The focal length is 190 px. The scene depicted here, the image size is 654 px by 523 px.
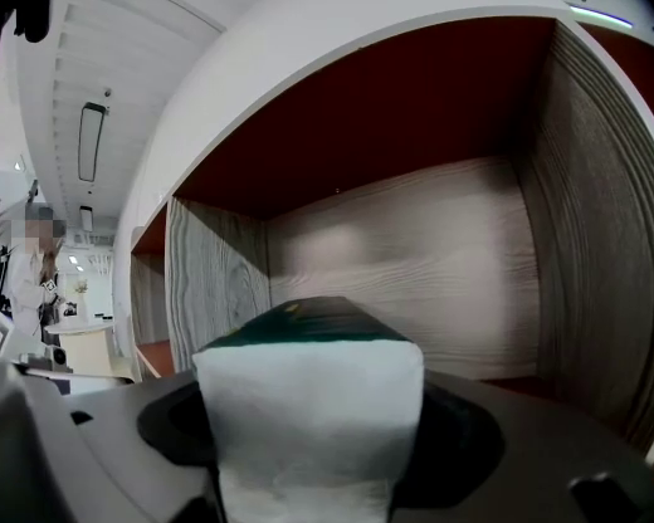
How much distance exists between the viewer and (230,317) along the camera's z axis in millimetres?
189

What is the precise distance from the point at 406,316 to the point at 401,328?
1.3 cm

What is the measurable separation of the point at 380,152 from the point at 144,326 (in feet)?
1.691

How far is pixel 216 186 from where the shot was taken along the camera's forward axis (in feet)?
0.523

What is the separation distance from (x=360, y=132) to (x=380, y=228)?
91mm

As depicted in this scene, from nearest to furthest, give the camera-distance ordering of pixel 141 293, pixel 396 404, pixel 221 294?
pixel 396 404 < pixel 221 294 < pixel 141 293

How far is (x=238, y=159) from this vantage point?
0.130 m

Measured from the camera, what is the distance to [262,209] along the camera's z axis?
0.223m

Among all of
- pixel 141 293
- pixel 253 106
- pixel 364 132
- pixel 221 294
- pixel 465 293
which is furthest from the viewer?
pixel 141 293

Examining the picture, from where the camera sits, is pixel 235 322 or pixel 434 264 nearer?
pixel 434 264

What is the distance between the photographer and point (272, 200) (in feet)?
0.679

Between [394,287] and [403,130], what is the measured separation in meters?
0.131

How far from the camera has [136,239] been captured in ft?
0.818

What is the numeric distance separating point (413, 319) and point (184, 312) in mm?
214

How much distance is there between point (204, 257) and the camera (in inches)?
6.86

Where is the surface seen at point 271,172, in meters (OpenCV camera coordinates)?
(-0.048, -0.079, 0.156)

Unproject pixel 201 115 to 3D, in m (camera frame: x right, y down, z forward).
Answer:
(-0.403, -0.500, 0.475)

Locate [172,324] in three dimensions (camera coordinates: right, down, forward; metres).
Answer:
(-0.138, 0.056, 0.134)

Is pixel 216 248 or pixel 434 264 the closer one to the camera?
pixel 434 264

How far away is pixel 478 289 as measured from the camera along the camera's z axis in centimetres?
13.9

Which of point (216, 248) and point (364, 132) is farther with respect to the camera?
point (216, 248)

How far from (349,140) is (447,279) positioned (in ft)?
0.453

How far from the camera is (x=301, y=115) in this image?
10.1 cm
